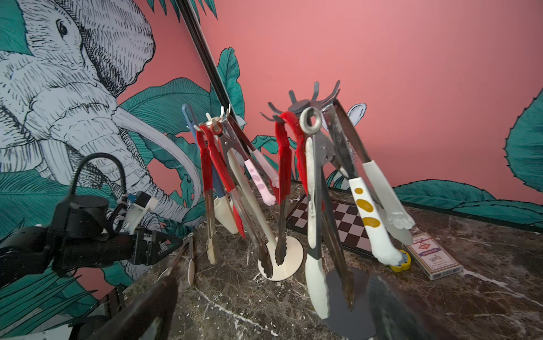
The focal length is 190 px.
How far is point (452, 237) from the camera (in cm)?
44.4
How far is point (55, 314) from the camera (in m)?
0.610
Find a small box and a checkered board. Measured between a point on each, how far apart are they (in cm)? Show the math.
Small box: at (436, 262), depth ~ 39.8 cm
Checkered board: at (355, 241), depth ~ 49.1 cm
Offset in the image plane ~ 12.9 cm
Depth offset = 49.1 - 39.8 = 9.3 cm
Straight-line distance = sqrt(offset in the image plane**2 + depth offset**2) = sqrt(12.9**2 + 9.3**2) = 15.9 cm
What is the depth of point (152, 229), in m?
0.772
